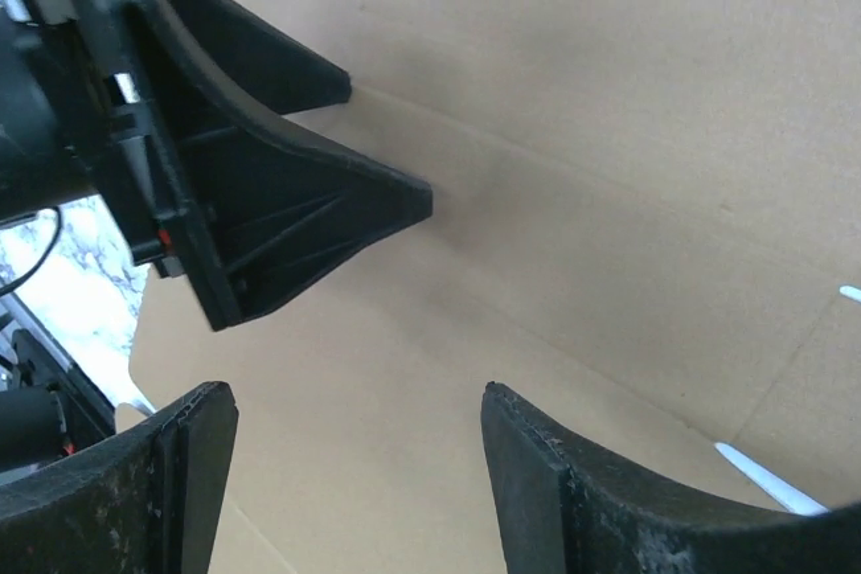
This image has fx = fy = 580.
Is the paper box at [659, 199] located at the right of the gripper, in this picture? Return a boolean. true
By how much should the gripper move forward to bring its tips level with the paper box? roughly 7.0 cm
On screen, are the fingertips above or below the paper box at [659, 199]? below
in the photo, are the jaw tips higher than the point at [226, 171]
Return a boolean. false
